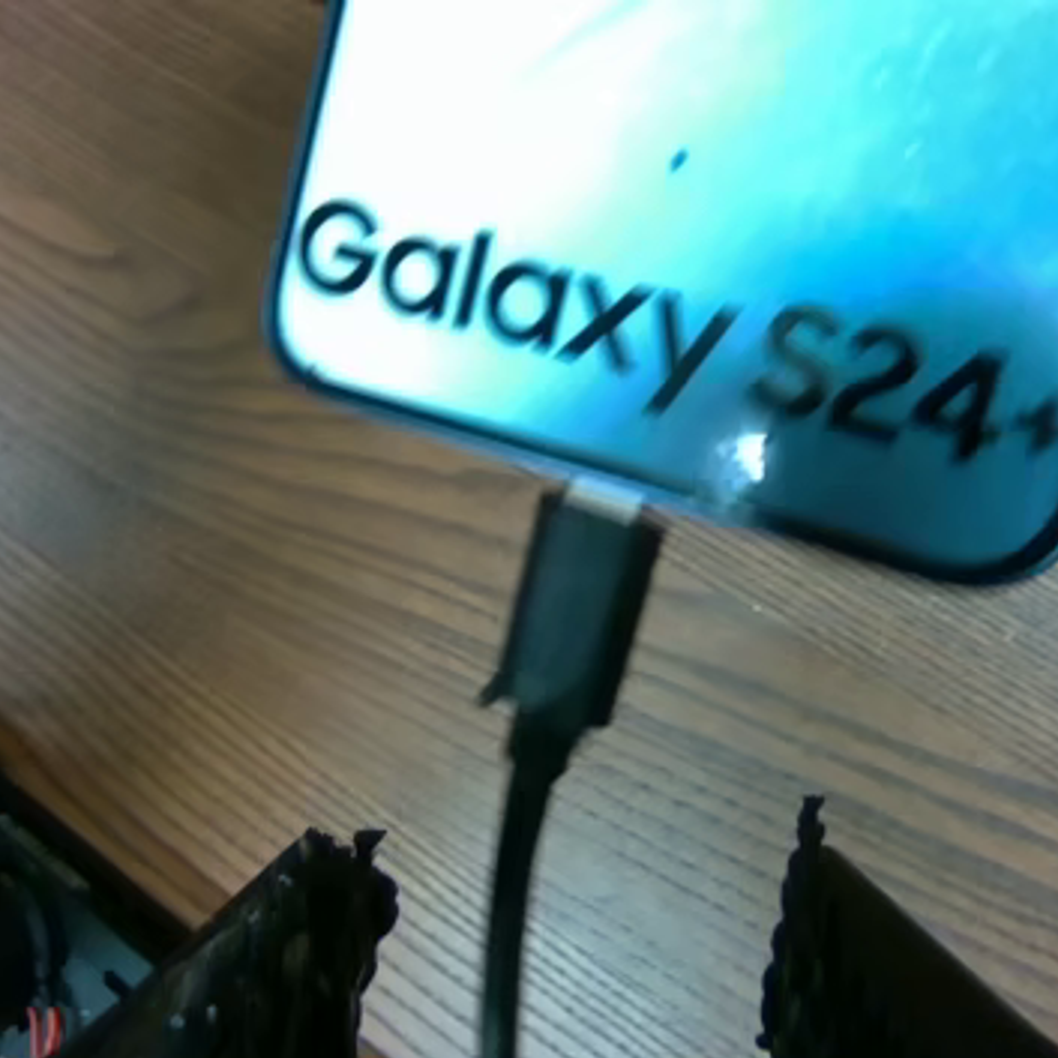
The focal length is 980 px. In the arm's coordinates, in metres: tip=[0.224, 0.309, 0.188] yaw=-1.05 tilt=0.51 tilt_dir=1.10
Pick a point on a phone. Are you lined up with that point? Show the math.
Phone: at (723, 250)
Spot straight below the gripper: (786, 648)
Gap right in the picture ≈ 0.016 m (as if seen from straight overhead; perspective puts the point's pixel left of the landing spot)
Gap up in the picture ≈ 0.058 m
Picture right, in the arm's axes = (cos(yaw), sin(yaw)) = (cos(-1.05), sin(-1.05)) = (0.498, -0.867)
Picture up, in the arm's axes = (-sin(yaw), cos(yaw)) = (0.867, 0.498)
Move = gap right × picture right + gap up × picture up = 0.016 × (0.498, -0.867) + 0.058 × (0.867, 0.498) = (0.058, 0.015) m
Goal = tip + move = (0.224, 0.309) + (0.058, 0.015) = (0.282, 0.324) m
Distance to move = √(0.058² + 0.015²) = 0.060 m
Lined up (within 0.02 m)? 0.060 ≥ 0.02, so no
